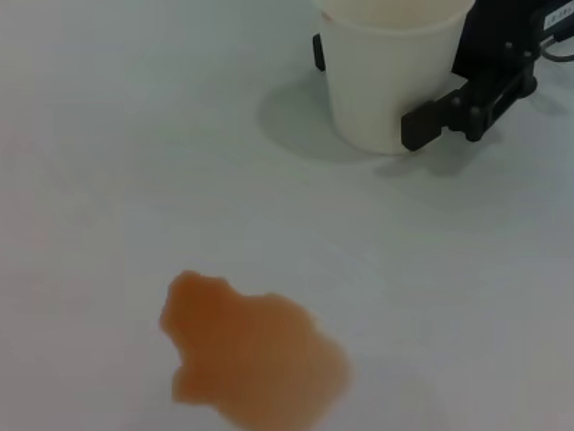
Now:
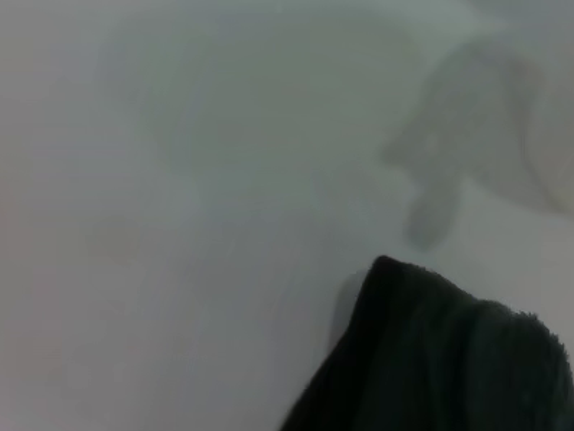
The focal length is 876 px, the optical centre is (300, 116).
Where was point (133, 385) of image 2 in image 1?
[97, 239]
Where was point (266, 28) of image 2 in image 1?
[187, 82]
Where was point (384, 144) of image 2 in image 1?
[260, 133]
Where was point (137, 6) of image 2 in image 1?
[105, 75]
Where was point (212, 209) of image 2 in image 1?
[149, 164]
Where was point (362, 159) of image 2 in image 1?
[246, 140]
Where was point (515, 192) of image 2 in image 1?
[344, 153]
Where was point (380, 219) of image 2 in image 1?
[255, 166]
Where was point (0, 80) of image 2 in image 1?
[20, 110]
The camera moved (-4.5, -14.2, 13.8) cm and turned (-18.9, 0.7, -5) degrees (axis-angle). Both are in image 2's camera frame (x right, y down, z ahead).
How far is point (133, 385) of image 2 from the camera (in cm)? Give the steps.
In image 1: (97, 239)
Lens distortion: small
With the camera's turn undone = (97, 239) rotated by (18.9, -0.7, 5) degrees = (86, -72)
Disparity in y = -72 - 385 = -457 px
Pixels from centre = -72 - 116 = -188 px
Depth = (focal length * move down - pixels from centre * move ahead) / disparity = (876 * (-14.2) - (-188) * 13.8) / (-457) = (-12439.2 - (-2594.4)) / (-457) = -9844.8 / (-457) = 21.5 cm
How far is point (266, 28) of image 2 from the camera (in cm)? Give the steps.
In image 1: (187, 82)
Lens distortion: small
With the camera's turn undone = (187, 82) rotated by (18.9, -0.7, 5) degrees = (184, -234)
Disparity in y = -234 - 28 = -262 px
Pixels from centre = -234 - 116 = -350 px
Depth = (focal length * move down - pixels from centre * move ahead) / disparity = (876 * (-14.2) - (-350) * 13.8) / (-262) = (-12439.2 - (-4830)) / (-262) = -7609.2 / (-262) = 29.0 cm
